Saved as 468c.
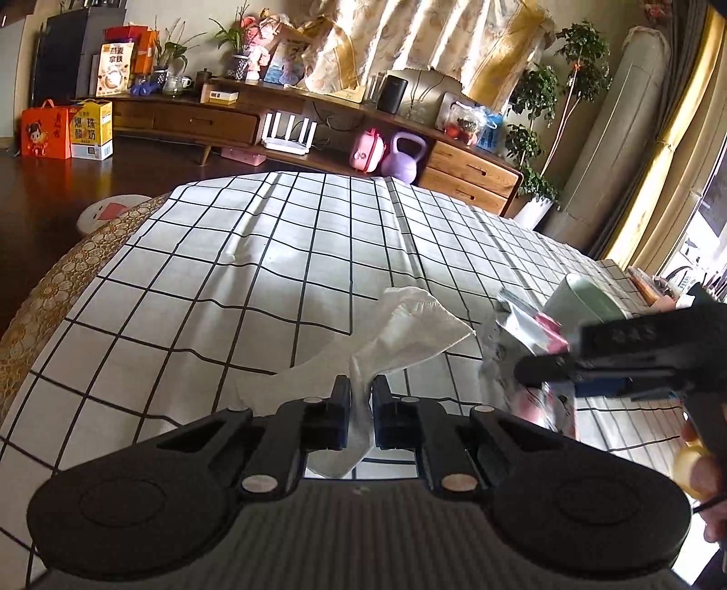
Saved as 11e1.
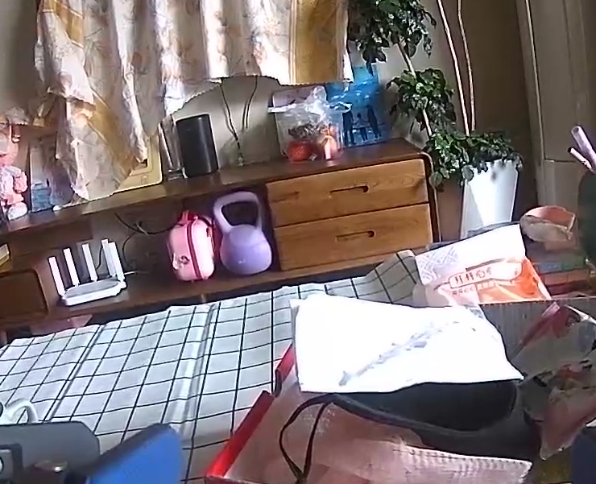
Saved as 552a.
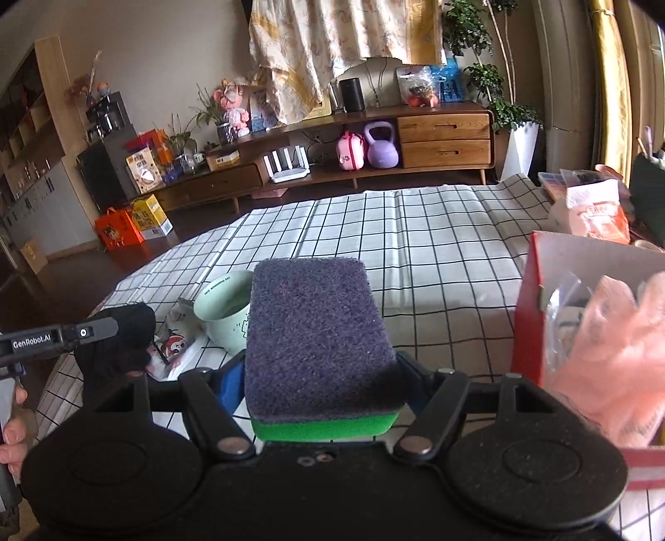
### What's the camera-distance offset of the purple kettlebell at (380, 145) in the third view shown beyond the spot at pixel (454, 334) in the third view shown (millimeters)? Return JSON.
{"result_mm": 1206}

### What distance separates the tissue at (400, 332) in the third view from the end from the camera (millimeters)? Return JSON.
{"result_mm": 159}

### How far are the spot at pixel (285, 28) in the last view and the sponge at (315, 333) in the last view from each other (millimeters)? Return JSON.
{"result_mm": 1898}

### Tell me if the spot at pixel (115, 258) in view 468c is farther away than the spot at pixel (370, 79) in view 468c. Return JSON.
{"result": false}

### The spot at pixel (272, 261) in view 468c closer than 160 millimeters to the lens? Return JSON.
{"result": false}

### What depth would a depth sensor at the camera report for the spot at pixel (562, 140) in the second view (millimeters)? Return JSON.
{"result_mm": 1749}

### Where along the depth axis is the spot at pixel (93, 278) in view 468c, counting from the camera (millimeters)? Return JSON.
{"result_mm": 193}

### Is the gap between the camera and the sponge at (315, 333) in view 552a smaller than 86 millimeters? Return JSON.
{"result": false}

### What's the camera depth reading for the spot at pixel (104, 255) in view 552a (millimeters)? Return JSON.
{"result_mm": 2154}

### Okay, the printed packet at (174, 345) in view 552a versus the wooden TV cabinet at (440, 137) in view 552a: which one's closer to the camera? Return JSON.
{"result": "printed packet"}

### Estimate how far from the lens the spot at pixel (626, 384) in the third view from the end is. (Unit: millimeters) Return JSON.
{"result_mm": 182}

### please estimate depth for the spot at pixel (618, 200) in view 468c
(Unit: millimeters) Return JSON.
{"result_mm": 1453}

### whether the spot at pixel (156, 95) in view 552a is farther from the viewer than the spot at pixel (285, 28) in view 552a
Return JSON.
{"result": true}

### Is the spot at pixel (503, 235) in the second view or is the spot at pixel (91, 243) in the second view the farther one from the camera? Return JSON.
{"result": "spot at pixel (91, 243) in the second view"}

